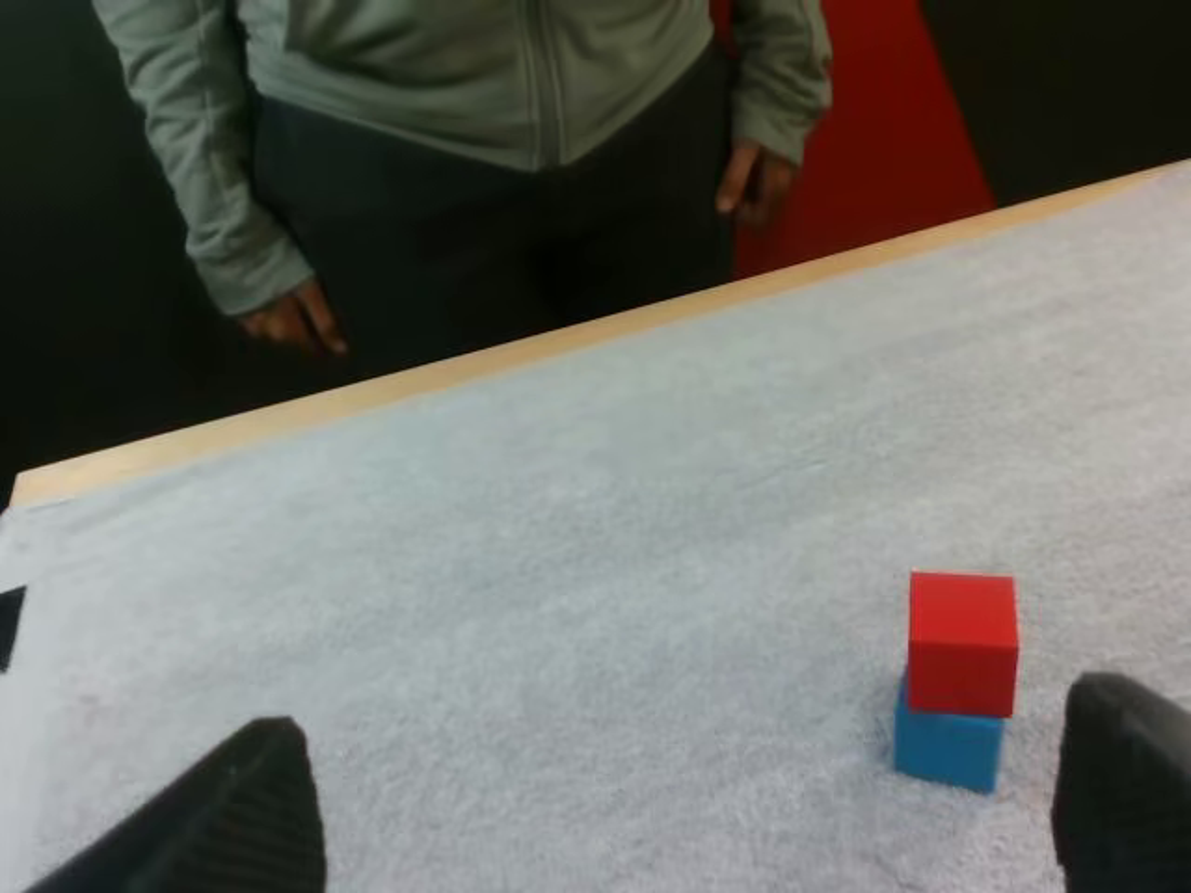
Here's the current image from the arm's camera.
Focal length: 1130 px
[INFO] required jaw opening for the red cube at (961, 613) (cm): 4
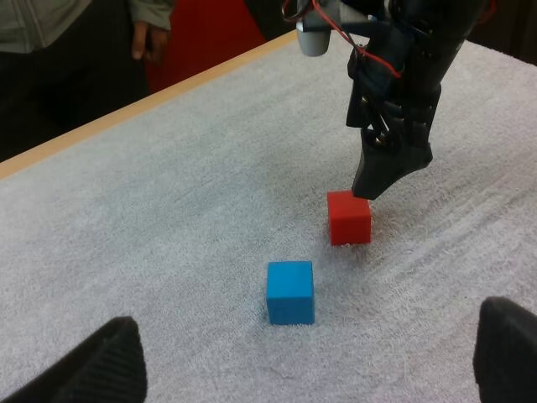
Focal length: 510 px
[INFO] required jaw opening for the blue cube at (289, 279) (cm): 4
